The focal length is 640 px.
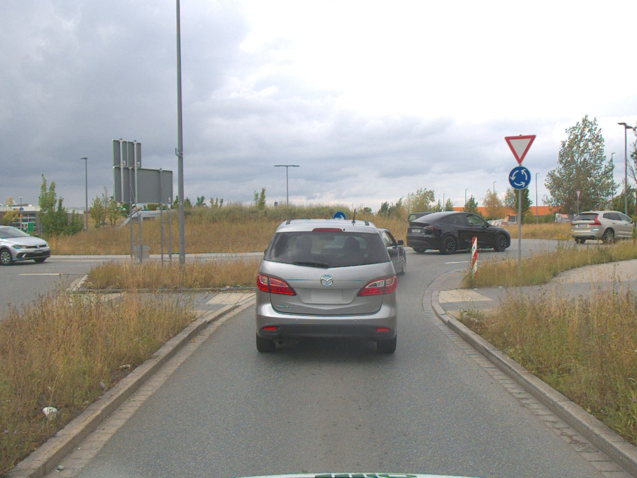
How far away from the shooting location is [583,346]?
6241 millimetres

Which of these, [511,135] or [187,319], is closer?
[187,319]

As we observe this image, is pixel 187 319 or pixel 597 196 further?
pixel 597 196

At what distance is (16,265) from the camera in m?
24.5

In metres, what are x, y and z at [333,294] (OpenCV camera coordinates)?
(0.17, 0.60, 7.31)

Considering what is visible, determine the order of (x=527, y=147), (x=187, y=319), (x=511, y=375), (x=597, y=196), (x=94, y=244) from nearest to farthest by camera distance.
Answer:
(x=511, y=375)
(x=187, y=319)
(x=527, y=147)
(x=94, y=244)
(x=597, y=196)

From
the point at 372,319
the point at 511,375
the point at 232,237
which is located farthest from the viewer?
the point at 232,237

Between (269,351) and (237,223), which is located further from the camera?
(237,223)

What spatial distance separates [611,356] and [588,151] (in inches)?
2545

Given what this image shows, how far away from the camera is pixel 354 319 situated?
281 inches

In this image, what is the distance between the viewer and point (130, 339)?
22.8 ft

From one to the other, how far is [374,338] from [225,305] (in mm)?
5186

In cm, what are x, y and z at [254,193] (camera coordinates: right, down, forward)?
(-366, -252, 3724)

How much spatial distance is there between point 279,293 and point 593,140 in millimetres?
61604

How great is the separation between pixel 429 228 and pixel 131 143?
12.1m

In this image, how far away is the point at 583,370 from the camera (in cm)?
568

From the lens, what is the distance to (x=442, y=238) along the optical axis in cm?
2488

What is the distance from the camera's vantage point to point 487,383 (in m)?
6.56

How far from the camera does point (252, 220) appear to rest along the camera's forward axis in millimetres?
32614

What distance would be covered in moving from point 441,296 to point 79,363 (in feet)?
30.7

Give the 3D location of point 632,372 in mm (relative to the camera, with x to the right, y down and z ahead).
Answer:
(2566, 1041, 5202)

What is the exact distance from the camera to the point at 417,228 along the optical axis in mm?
24668

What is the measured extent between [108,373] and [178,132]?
35.6 feet
